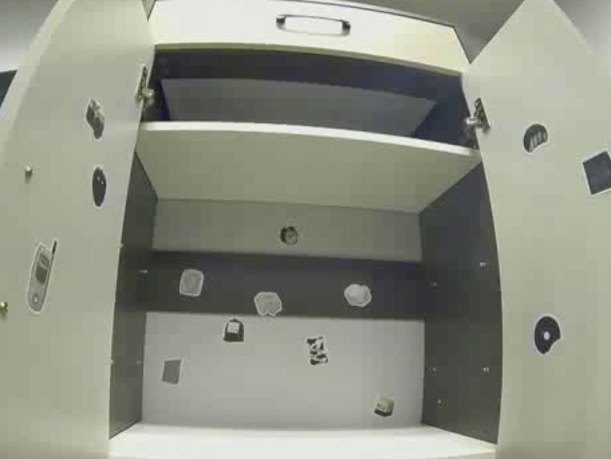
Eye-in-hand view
The spot at pixel column 306, row 367 is how far from the camera?
Answer:
75.3 centimeters
checking depth order, the spot at pixel column 272, row 404 or the spot at pixel column 28, row 396 nearer the camera?
Answer:
the spot at pixel column 28, row 396
What's the distance between the spot at pixel column 172, row 125 and the white two-door shoe cabinet seen at column 311, row 171?
Answer:
24.7 centimeters
What's the camera depth reading for the white two-door shoe cabinet seen at column 311, row 171?
Answer:
72.7 centimeters
The spot at pixel column 71, row 201 is less than 20 centimeters from camera, true?
Answer:
nope
From the camera, how far is the spot at pixel column 349, row 401?
Answer:
74.3 centimeters
I'd like the distance from the camera to the spot at pixel column 201, row 47.
Answer:
68.0 centimeters
